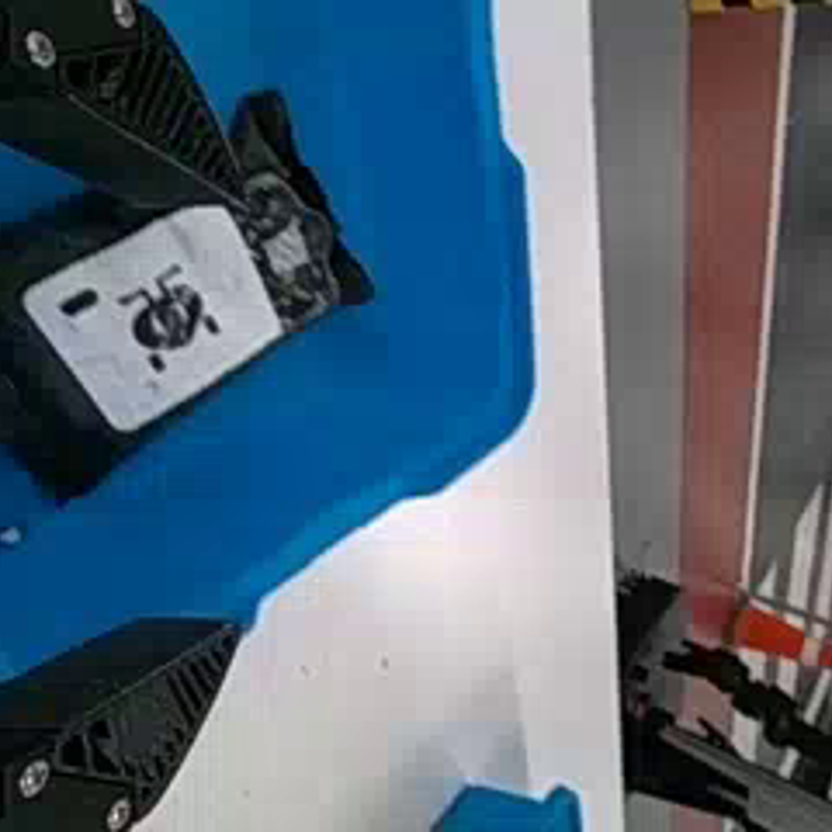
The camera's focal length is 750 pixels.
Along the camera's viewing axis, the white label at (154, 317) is 23.2 cm out.
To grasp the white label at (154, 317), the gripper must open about 6.7 cm.
